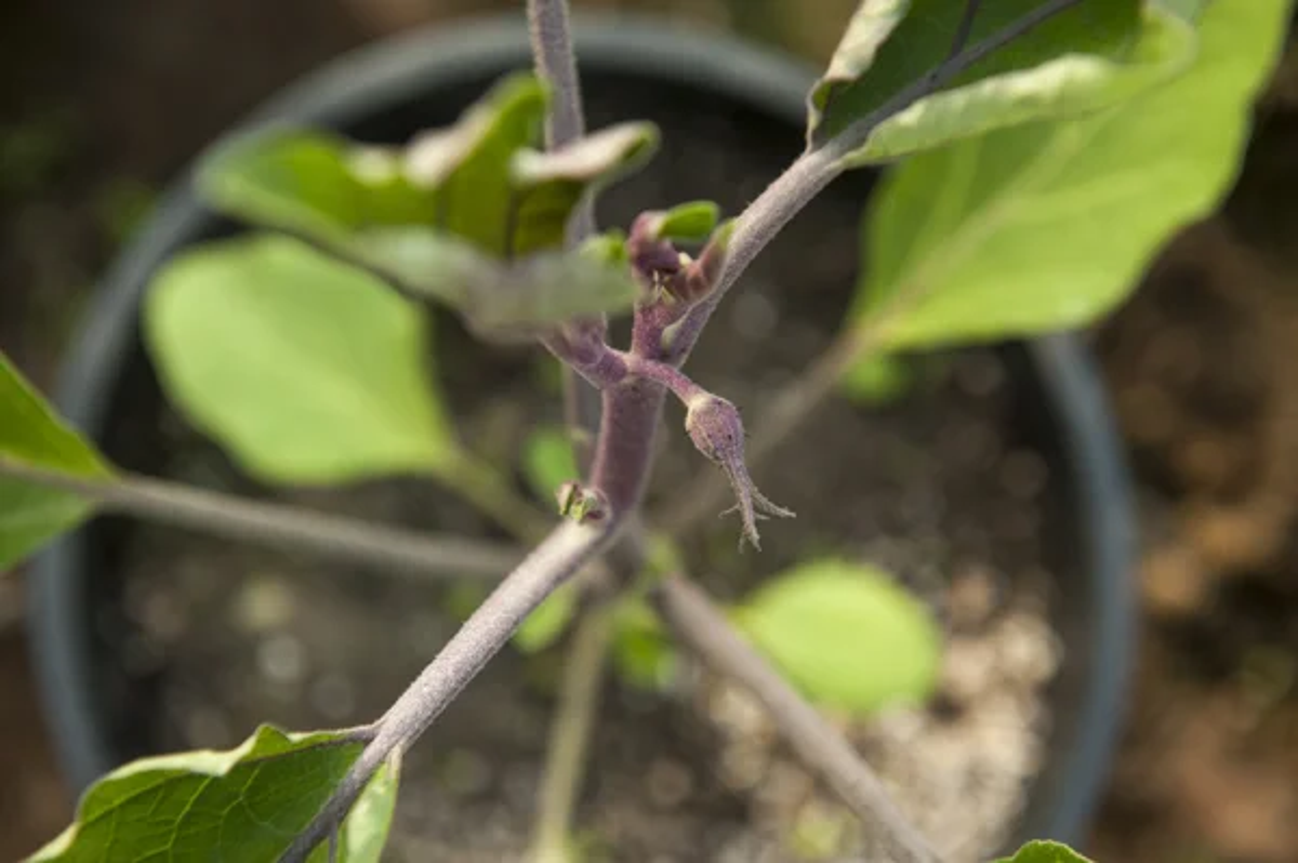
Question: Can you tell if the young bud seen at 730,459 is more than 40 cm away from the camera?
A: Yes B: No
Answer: B

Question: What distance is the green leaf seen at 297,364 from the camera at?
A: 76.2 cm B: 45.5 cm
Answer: B

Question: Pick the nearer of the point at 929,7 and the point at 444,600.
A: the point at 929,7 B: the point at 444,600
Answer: A

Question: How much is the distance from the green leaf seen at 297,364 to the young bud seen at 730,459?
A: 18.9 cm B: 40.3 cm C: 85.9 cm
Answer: A

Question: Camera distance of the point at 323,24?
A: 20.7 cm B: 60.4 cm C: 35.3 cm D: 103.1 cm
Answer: B

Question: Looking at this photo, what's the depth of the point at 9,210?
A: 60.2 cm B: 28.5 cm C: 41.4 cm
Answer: A

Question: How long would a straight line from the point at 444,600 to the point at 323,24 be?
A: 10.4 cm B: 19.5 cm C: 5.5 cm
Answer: B

